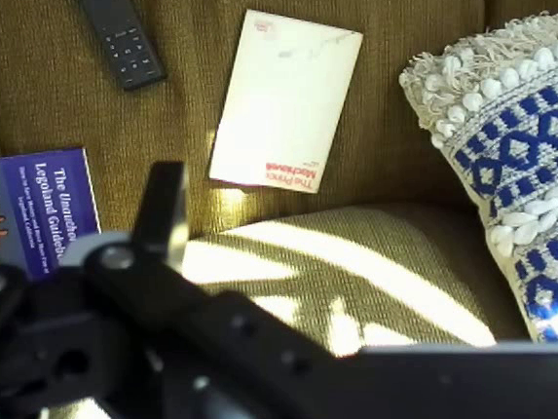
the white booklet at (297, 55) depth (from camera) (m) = 0.74
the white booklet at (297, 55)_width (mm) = 123
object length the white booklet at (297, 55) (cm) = 19
